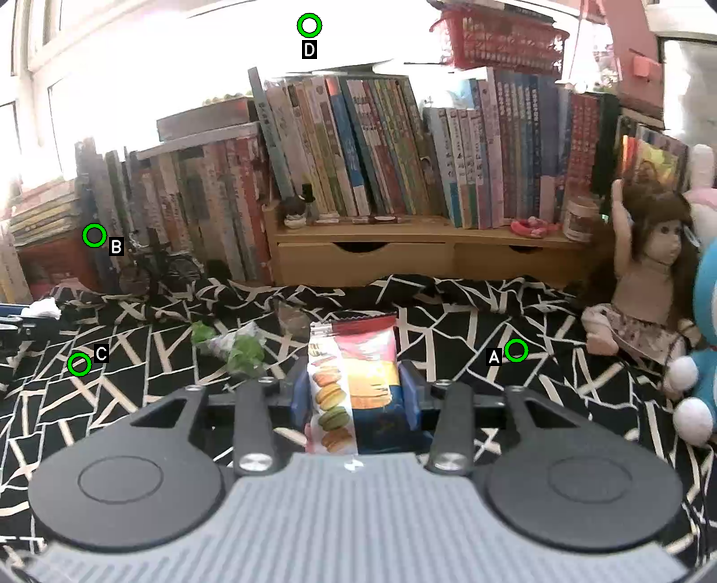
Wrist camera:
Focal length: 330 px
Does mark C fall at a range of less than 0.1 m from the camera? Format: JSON {"answer": false}
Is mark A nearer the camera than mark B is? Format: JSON {"answer": true}
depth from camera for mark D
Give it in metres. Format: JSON {"answer_m": 0.489}
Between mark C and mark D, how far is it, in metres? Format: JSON {"answer_m": 0.689}
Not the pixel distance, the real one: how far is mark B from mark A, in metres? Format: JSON {"answer_m": 0.659}
